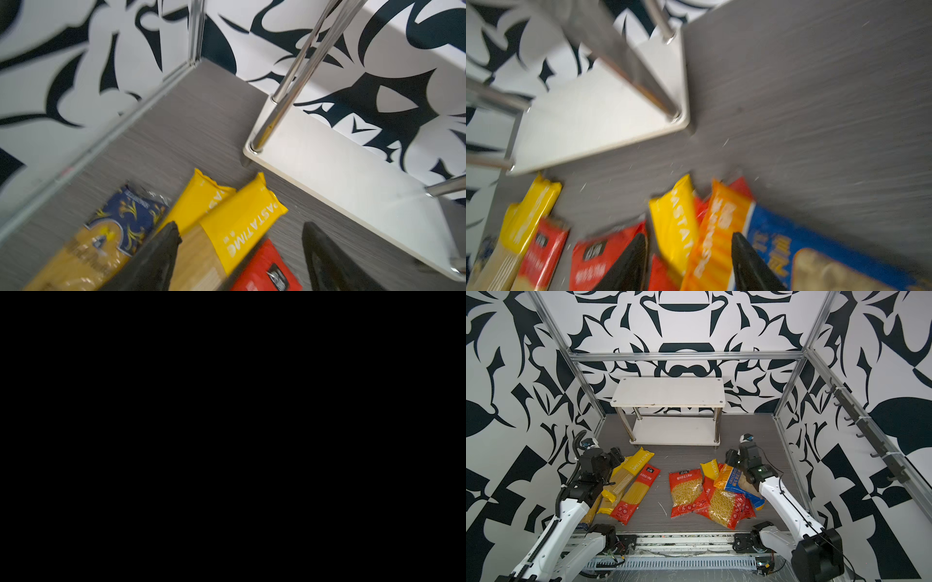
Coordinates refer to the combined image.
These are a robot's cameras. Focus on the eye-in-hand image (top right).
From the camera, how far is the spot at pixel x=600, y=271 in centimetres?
The spot at pixel x=600, y=271 sits about 25.4 centimetres away.
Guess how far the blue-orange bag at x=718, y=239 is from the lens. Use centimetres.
18.3 centimetres from the camera.
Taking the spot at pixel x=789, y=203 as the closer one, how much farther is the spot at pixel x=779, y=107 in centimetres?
Just about 4.5 centimetres.
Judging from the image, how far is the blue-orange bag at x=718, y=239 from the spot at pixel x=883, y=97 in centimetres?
Around 26.9 centimetres.
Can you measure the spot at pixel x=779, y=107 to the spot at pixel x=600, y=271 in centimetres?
Roughly 37.2 centimetres in a straight line.
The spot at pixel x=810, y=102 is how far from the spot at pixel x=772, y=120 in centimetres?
Around 5.5 centimetres, point to point.
